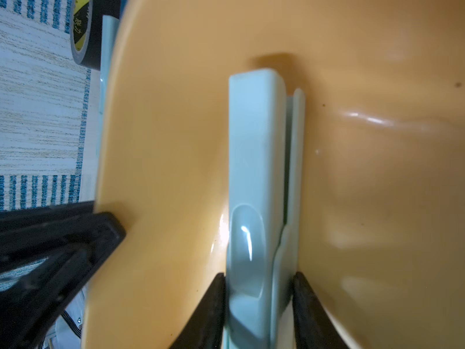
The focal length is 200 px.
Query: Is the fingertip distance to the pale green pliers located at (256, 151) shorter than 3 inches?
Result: yes
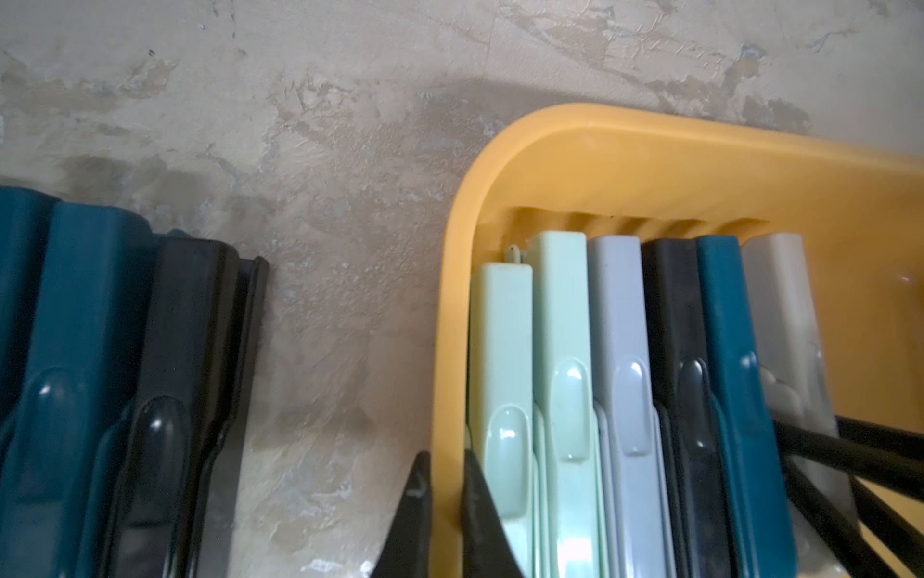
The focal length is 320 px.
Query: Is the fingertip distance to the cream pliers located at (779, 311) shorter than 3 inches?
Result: no
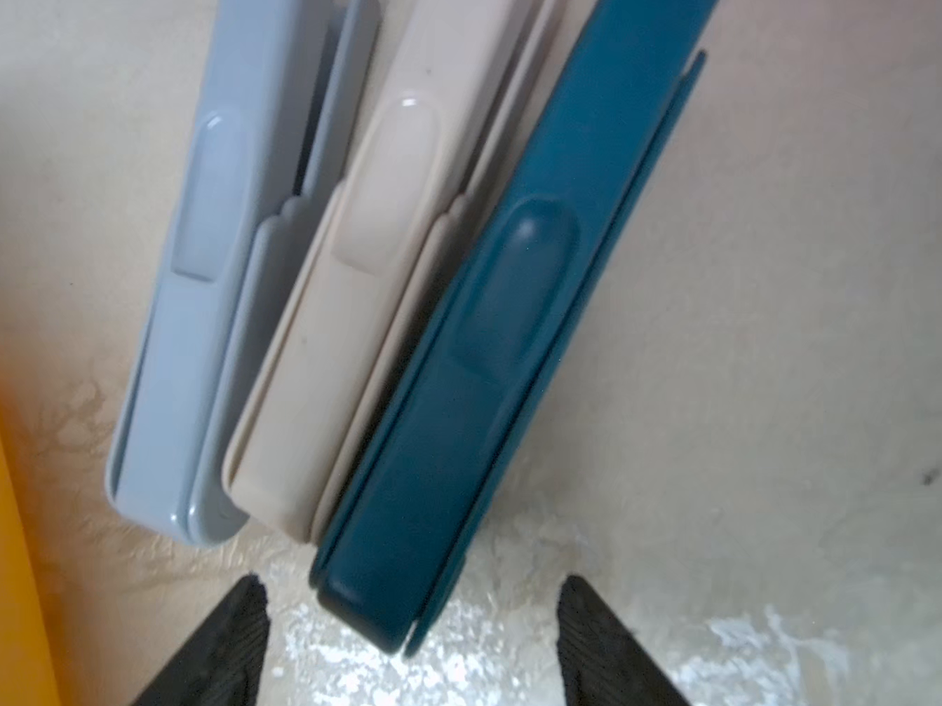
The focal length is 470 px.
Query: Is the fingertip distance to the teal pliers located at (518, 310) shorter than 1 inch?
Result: no
